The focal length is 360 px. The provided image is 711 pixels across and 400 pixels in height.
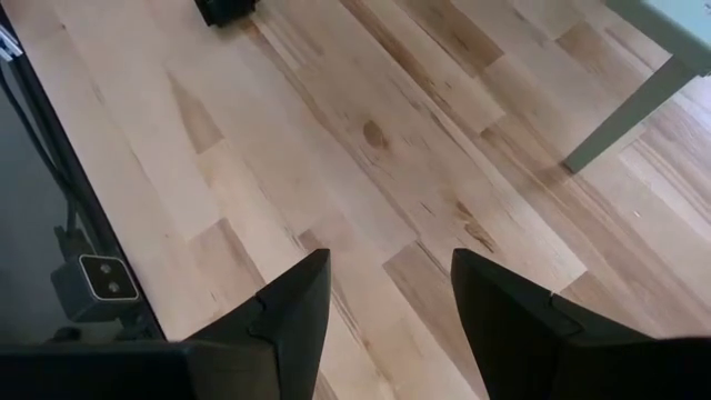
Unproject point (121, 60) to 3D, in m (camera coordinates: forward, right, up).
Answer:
(0.392, -0.265, 0.153)

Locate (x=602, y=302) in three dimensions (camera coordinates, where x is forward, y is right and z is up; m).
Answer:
(0.277, 0.187, -0.080)

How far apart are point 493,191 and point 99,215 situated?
0.367 meters

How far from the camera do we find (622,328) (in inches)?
2.38

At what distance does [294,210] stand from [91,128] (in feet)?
0.795

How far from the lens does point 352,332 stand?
0.289 metres

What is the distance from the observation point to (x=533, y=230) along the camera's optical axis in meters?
0.298

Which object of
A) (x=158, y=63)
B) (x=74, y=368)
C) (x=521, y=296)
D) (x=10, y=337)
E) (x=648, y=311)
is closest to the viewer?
(x=74, y=368)

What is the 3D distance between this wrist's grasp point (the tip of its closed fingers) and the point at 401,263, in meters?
0.196

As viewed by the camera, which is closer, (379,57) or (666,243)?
(666,243)

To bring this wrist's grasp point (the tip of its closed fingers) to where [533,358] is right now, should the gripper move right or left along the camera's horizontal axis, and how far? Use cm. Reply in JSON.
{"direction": "right", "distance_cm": 2.1}

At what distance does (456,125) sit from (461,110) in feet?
0.052

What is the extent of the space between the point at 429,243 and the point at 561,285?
0.354 feet

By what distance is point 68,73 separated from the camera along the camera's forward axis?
395 mm

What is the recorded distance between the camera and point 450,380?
0.272 metres

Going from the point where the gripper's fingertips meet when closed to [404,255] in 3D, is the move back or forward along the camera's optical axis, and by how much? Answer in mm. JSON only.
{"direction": "forward", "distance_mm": 193}

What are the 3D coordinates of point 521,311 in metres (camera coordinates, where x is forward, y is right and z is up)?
(0.068, 0.030, -0.021)

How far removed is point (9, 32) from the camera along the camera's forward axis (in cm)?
40.9

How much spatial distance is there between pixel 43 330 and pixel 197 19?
34.0cm

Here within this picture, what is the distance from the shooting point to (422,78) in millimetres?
349

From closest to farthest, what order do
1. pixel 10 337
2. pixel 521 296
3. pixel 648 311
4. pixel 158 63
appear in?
pixel 521 296 → pixel 648 311 → pixel 10 337 → pixel 158 63

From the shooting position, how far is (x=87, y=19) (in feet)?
1.358

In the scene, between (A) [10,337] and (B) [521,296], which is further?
(A) [10,337]

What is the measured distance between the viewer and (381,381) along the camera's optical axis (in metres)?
0.277

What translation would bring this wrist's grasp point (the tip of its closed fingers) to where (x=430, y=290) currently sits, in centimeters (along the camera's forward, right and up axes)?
(18.3, 4.5, -5.5)

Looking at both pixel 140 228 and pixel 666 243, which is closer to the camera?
pixel 666 243

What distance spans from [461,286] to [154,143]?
360 mm
